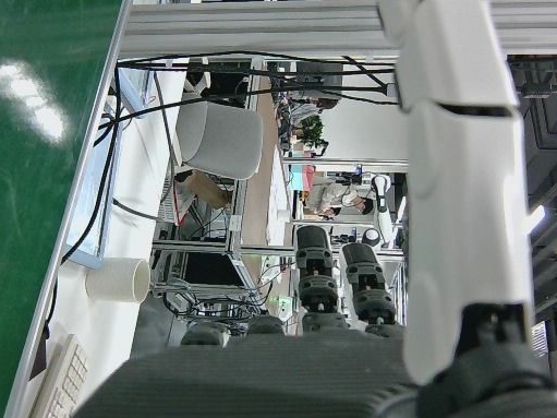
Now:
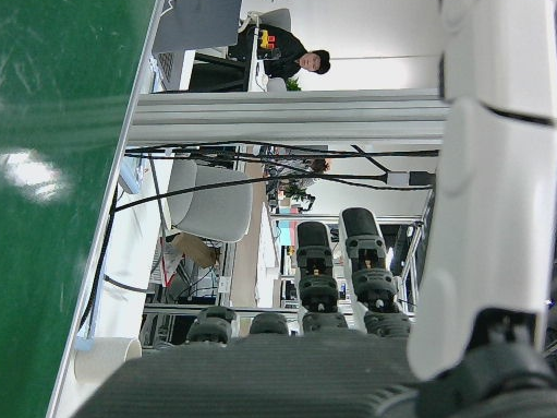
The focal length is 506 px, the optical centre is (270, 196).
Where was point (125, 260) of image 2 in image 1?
[135, 188]
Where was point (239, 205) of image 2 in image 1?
[249, 144]
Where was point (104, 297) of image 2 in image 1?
[113, 221]
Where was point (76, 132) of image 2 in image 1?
[69, 14]
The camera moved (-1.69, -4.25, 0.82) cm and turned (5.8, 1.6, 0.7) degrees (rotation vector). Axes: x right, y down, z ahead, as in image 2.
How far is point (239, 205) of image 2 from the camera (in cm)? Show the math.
Match in image 1: (249, 144)
Lens distortion: small
Without the rotation = (249, 144) rotated by (-5.8, -1.6, -0.7) degrees = (235, 196)
Shift in y = 196 − 205 = -9 px, too small to triangulate
Depth by eye ≈ 204.1 cm
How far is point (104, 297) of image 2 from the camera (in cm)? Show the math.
Match in image 1: (113, 221)
Lens distortion: small
Without the rotation = (113, 221) rotated by (-5.8, -1.6, -0.7) degrees = (96, 275)
Shift in y = 275 − 297 = -22 px
Pixels from centre = 275 − 196 = 79 px
Depth = (focal length × move down − pixels from centre × move ahead) / shift = (506 × (-4.25) − 79 × 0.82) / (-22) = (-2150.5 − 64.78) / (-22) = -2215.28 / (-22) = 100.7 cm
